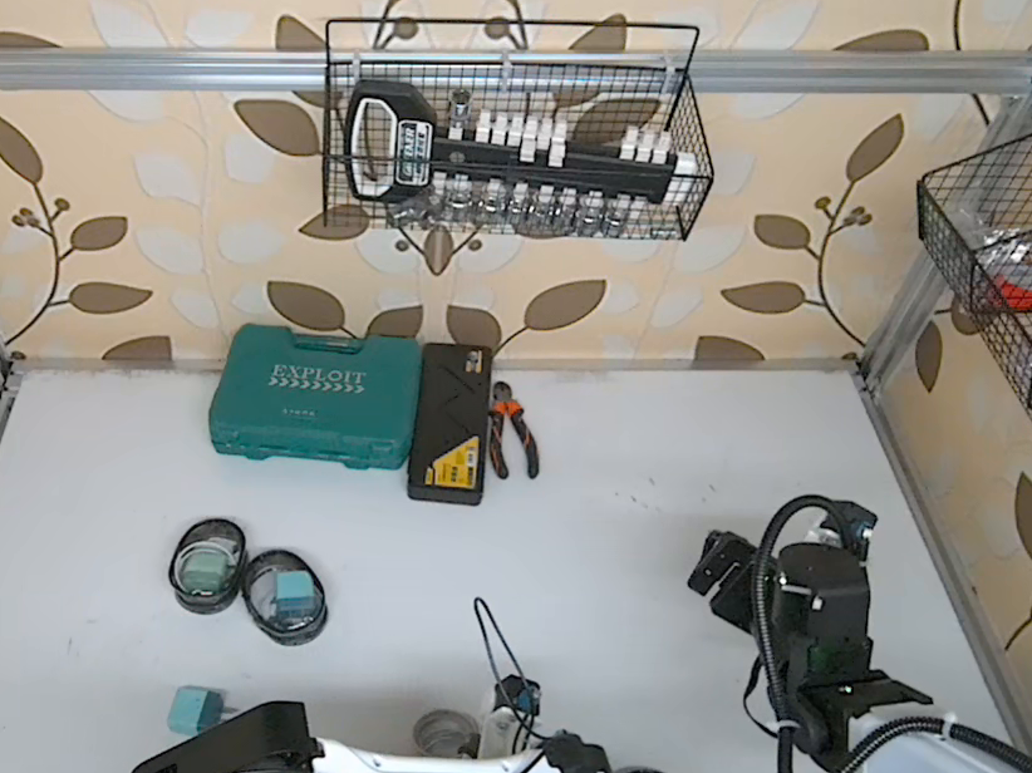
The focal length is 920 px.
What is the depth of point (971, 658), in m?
0.966
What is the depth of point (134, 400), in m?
1.212
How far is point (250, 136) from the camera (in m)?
1.009
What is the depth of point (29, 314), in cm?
121.2
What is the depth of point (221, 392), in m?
1.144
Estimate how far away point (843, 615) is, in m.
0.676
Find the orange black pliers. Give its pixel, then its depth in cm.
(506, 413), 116.9 cm
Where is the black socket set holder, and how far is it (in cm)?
(397, 142), 85.6 cm
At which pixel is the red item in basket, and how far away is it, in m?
(1025, 289), 0.822 m
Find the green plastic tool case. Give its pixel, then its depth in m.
(279, 394), 1.142 m
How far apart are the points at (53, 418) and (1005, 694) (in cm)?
114.9
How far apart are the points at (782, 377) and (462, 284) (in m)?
0.447
